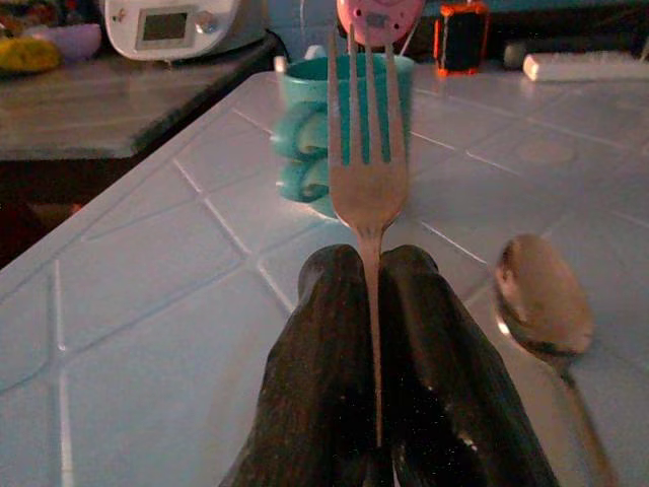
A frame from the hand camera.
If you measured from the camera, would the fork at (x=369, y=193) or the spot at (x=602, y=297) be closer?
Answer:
The fork at (x=369, y=193)
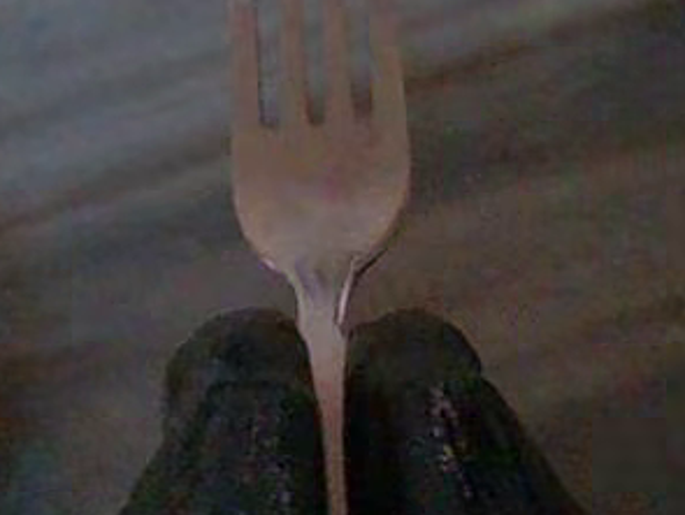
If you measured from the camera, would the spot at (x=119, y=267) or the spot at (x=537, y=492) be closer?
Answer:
The spot at (x=537, y=492)
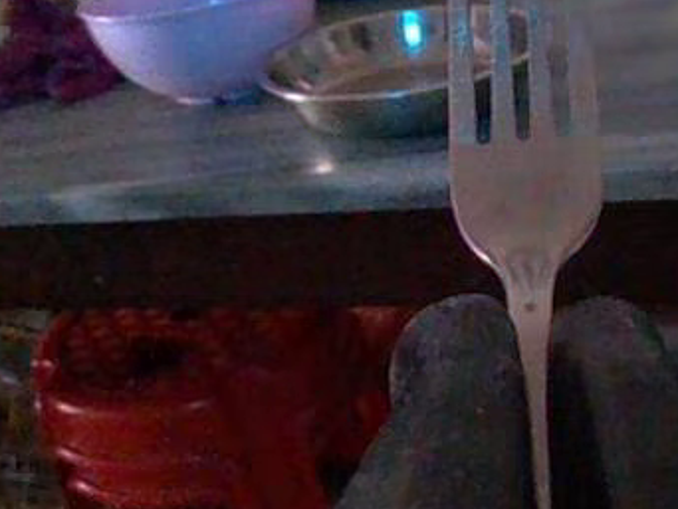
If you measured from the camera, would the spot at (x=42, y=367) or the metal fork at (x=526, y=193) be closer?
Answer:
The metal fork at (x=526, y=193)
